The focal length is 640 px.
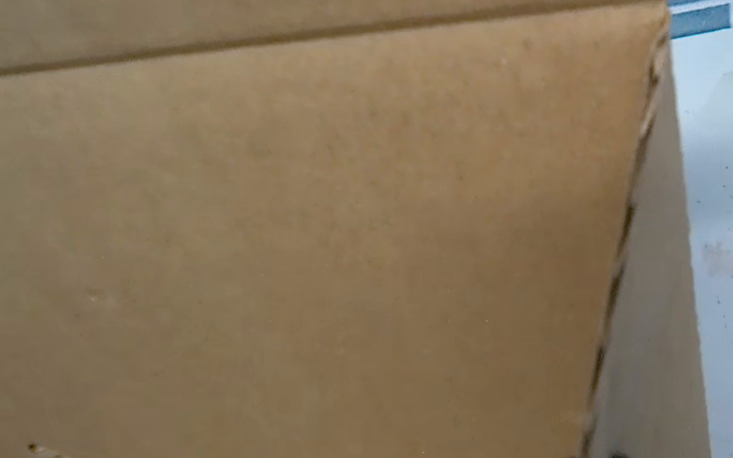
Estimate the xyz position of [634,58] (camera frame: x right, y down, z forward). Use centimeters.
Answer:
(3.5, -2.1, 7.9)

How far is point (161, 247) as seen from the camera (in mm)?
144

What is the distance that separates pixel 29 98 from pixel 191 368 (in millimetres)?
76

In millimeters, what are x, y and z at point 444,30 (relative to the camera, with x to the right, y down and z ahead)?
(10, -25, 87)

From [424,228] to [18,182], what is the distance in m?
0.071

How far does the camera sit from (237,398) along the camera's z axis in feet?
0.604

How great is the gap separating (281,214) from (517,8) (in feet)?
0.205

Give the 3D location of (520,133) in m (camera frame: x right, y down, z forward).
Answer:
(0.023, -0.013, 0.096)

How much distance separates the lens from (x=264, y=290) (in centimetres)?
14.7

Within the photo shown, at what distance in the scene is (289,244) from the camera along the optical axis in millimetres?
134

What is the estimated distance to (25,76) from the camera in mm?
118

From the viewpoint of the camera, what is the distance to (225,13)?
0.317 ft

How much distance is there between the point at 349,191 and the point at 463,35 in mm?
39

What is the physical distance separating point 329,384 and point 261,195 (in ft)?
0.200

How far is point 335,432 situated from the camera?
189 mm

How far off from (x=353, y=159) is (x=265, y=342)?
63mm

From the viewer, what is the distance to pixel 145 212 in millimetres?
137

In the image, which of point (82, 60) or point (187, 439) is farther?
point (187, 439)

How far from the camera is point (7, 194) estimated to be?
0.468 ft
